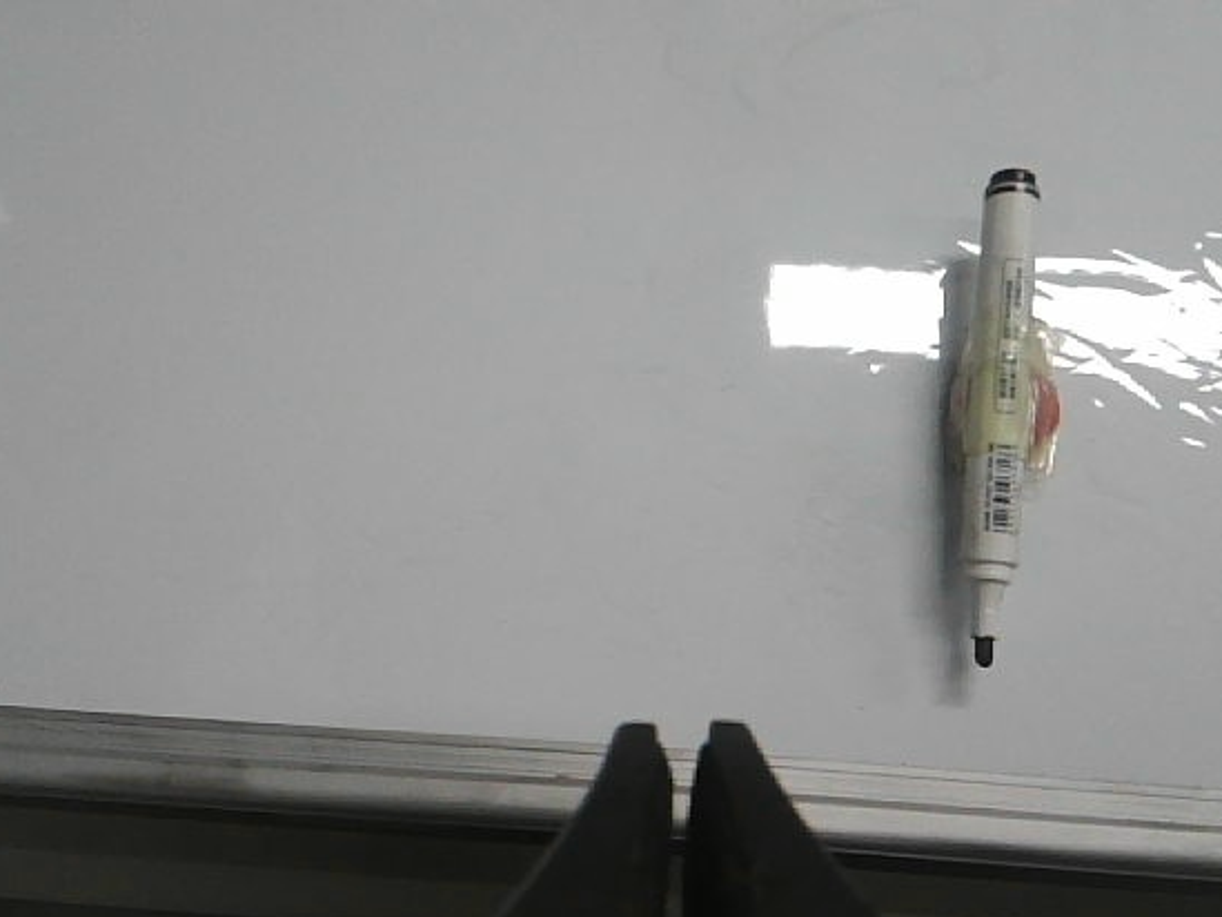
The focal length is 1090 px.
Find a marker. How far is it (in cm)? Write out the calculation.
Location: (993, 357)
Endpoints: (989, 664), (1003, 172)
Apparent size = √((1003 - 989)² + (664 - 172)²) = 492 px
True size ≈ 13.5 cm
Distance from the camera = focal length × true size / apparent size = 1090 × 13.5 / 492 = 29.9 cm
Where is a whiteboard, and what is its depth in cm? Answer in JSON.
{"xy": [459, 368], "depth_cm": 31.5}
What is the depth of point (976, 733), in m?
0.291
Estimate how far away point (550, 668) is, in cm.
29.3
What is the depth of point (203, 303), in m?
0.318
